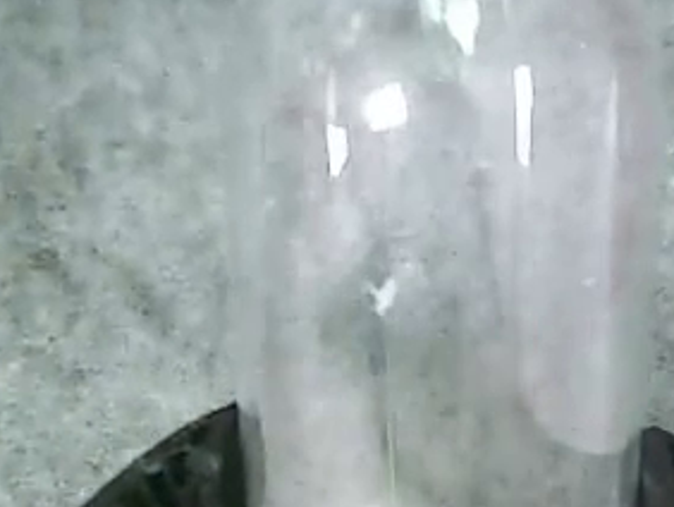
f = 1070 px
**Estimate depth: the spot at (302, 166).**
The camera is 143 mm from the spot at (302, 166).

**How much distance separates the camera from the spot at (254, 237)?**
Estimated at 154 mm.

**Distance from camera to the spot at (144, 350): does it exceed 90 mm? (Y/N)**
Y

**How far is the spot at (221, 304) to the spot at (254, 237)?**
It comes to 15 mm.

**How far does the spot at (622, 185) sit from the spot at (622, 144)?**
Roughly 8 mm.

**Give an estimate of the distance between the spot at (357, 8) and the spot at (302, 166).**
Estimated: 22 mm.

